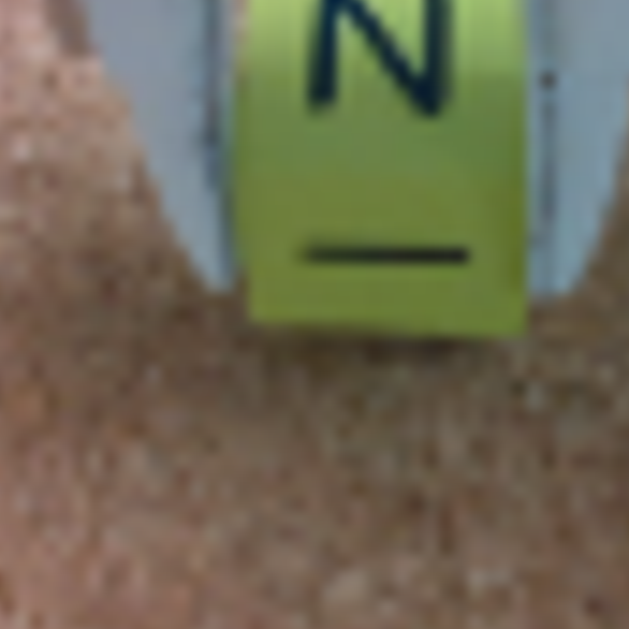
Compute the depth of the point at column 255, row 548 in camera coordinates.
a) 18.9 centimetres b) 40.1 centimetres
a) 18.9 centimetres

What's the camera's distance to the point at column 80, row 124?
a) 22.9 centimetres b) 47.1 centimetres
a) 22.9 centimetres

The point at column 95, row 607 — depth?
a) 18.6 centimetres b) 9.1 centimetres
a) 18.6 centimetres

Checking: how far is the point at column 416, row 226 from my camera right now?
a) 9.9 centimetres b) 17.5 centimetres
b) 17.5 centimetres

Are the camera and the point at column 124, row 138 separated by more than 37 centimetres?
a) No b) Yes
a) No

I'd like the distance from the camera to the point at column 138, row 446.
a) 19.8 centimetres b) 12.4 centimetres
a) 19.8 centimetres

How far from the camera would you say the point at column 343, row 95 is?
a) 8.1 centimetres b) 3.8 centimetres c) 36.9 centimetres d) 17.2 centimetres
d) 17.2 centimetres

